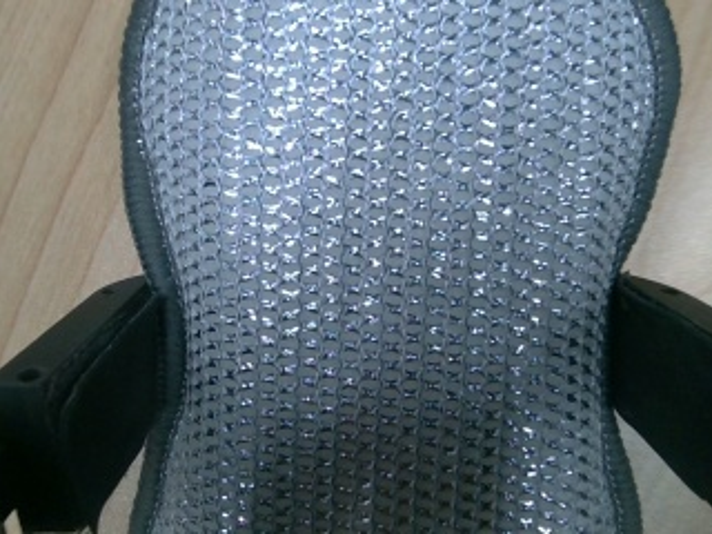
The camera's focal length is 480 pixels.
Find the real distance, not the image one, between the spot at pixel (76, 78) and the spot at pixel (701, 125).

140 mm

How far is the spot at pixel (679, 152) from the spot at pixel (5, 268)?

155 mm

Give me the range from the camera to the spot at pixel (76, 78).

101 mm

